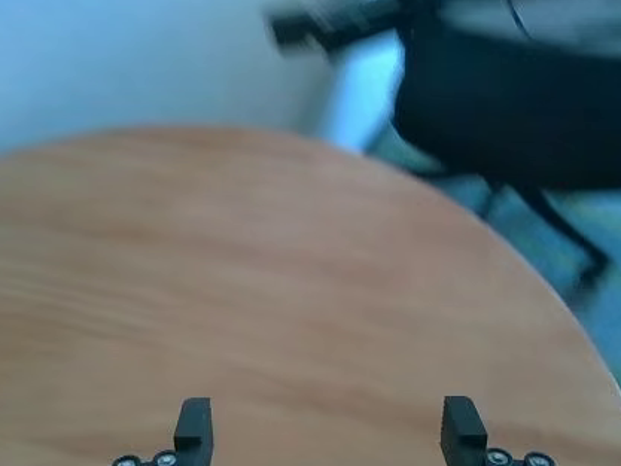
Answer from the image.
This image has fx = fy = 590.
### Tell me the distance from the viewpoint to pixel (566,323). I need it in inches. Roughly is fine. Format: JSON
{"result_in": 15}

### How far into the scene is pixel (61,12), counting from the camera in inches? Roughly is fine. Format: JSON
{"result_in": 22}

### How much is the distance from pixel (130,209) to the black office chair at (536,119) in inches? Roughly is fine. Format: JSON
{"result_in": 33}

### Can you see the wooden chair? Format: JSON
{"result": false}

